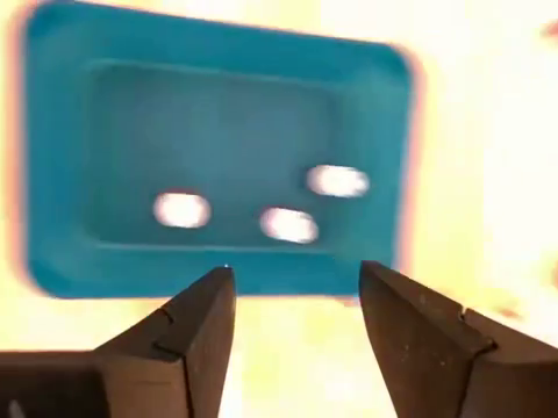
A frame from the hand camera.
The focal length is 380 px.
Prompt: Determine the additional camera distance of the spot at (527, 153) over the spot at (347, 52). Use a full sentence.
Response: Compared with the spot at (347, 52), the spot at (527, 153) is farther from the lens by 0.054 m.

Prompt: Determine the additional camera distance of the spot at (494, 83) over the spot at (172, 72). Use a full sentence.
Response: Compared with the spot at (172, 72), the spot at (494, 83) is farther from the lens by 0.063 m.

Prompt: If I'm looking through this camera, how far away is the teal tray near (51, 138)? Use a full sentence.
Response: The teal tray near (51, 138) is at a depth of 0.205 m.

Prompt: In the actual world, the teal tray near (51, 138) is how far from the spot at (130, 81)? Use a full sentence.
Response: The Euclidean distance from the teal tray near (51, 138) to the spot at (130, 81) measures 0.055 m.

